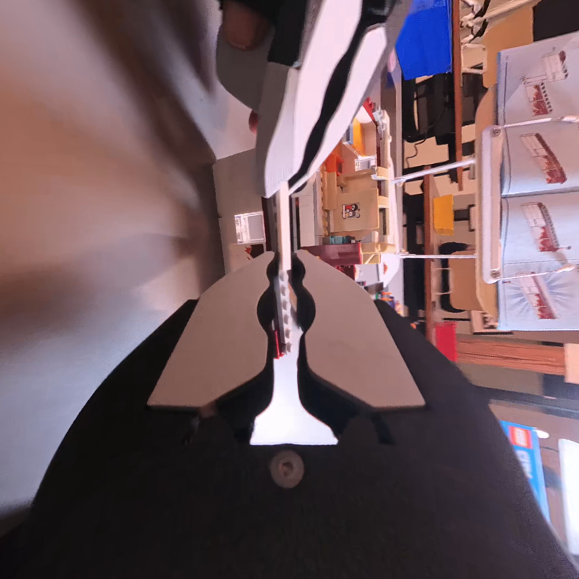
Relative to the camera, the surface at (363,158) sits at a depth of 25 centimetres.
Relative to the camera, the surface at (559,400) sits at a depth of 60 centimetres.
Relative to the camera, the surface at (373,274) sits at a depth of 45 centimetres.
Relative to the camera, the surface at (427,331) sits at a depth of 162 centimetres.
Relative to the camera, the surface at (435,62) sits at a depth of 60 centimetres.
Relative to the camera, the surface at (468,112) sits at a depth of 213 centimetres.
